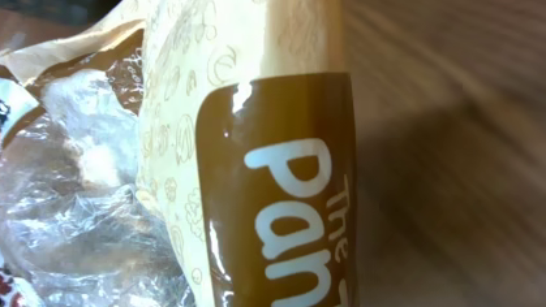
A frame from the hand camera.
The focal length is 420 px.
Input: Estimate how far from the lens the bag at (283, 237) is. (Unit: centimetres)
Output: 6.4 cm.
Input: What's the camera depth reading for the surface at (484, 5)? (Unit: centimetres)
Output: 21.1 cm.
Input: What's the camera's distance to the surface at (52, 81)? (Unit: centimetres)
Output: 16.2 cm.
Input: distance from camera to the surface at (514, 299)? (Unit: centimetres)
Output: 17.4 cm.
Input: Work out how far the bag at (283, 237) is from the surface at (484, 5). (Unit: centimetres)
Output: 20.0 cm.
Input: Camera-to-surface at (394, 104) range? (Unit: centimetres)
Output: 23.4 cm.
